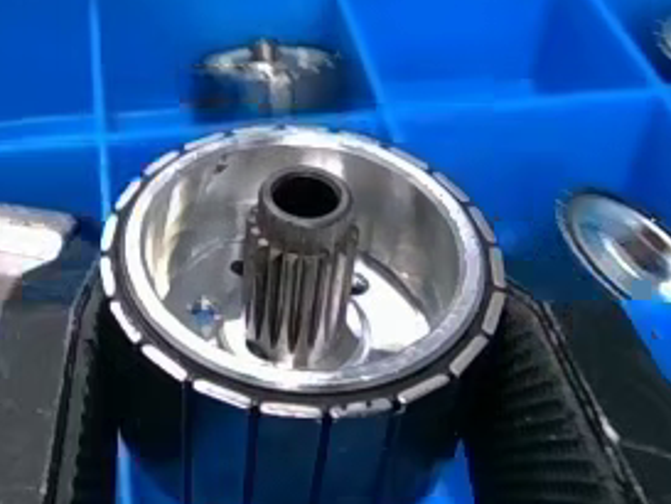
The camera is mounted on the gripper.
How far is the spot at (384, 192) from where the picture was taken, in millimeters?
93 millimeters.
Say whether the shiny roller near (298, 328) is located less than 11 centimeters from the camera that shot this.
Yes.
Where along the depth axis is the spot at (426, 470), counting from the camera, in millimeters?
87 millimeters.
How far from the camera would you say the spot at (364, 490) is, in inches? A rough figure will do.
3 inches.
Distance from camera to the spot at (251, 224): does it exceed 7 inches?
No.
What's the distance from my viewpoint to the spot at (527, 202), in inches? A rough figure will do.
8 inches.
